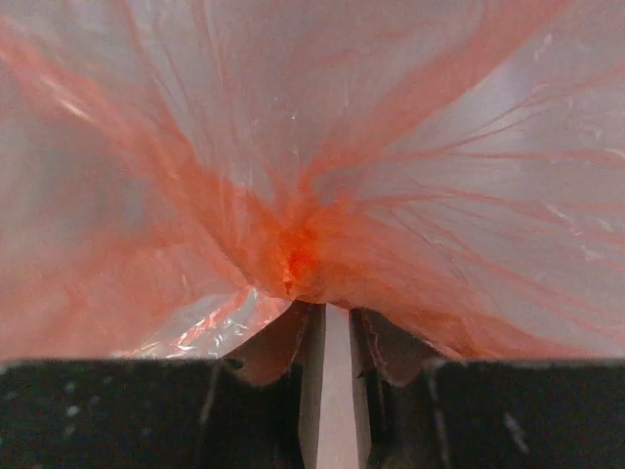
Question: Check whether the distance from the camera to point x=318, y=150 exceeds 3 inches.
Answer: yes

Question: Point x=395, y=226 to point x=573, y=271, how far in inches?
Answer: 3.1 inches

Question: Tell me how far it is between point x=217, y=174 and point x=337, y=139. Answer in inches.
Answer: 1.9 inches

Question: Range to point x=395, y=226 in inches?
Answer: 6.6 inches

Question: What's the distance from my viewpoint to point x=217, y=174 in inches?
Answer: 6.6 inches

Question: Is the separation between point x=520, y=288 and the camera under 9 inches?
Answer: yes

